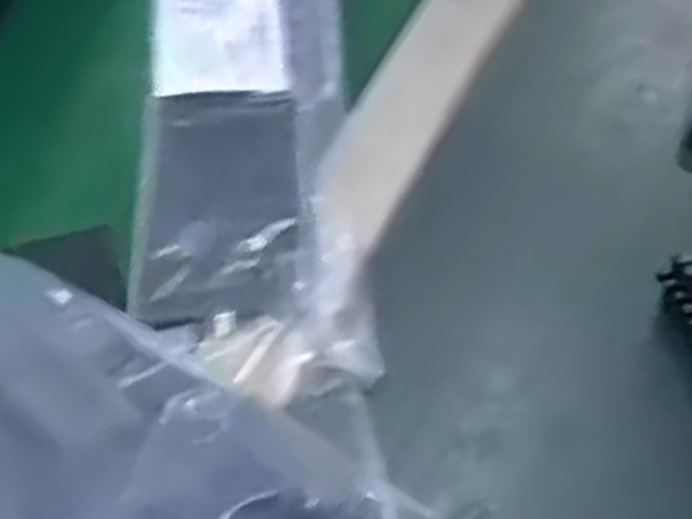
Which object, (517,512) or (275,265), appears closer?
(517,512)

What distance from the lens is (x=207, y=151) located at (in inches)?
19.00

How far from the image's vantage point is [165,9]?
0.536 m

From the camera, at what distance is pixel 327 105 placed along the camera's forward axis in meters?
0.501

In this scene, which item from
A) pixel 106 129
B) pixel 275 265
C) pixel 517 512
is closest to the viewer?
pixel 517 512

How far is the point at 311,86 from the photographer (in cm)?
50.5

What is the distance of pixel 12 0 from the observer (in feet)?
2.123

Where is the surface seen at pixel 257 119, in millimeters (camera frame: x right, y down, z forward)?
(-40, -63, 491)

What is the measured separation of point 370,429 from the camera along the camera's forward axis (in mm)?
405

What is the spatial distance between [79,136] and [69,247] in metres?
0.066

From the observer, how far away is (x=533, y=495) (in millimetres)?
401

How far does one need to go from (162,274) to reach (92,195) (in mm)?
70

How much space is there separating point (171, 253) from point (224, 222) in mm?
28

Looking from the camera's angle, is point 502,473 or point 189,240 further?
point 189,240

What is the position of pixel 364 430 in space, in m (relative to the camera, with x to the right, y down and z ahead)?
(0.006, 0.061, 0.405)

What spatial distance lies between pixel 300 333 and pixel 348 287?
29 millimetres

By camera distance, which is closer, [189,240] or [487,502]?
[487,502]

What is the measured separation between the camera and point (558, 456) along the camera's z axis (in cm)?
41.0

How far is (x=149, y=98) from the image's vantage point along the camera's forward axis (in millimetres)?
500

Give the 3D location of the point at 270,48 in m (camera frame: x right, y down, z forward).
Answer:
(-0.036, -0.100, 0.517)

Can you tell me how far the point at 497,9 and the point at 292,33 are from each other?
0.376ft

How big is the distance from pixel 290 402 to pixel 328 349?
2.5 centimetres

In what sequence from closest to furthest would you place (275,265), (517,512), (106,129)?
1. (517,512)
2. (275,265)
3. (106,129)
